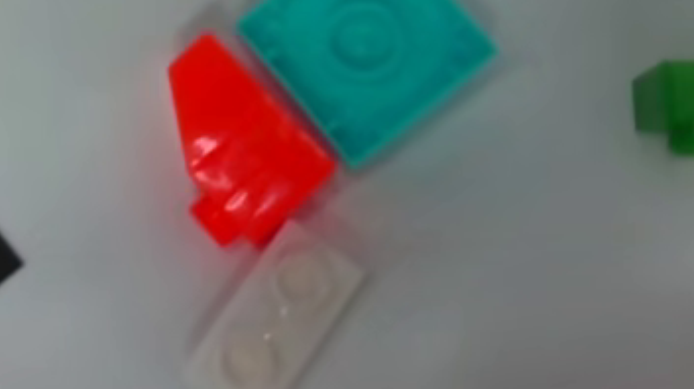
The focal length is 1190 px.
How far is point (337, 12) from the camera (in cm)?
20.4
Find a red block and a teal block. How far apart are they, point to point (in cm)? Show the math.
Red block: at (246, 152), depth ≈ 19.7 cm
Teal block: at (366, 38), depth ≈ 20.4 cm
Offset across the image ≈ 2.8 cm
Depth offset = 20.4 − 19.7 = 0.7 cm
Distance = √(offset across the image² + depth offset²) = √(2.8² + 0.7²) = 2.9 cm
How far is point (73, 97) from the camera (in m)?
0.216
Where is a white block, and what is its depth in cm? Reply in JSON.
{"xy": [278, 325], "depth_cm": 19.6}
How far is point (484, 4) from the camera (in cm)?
21.3
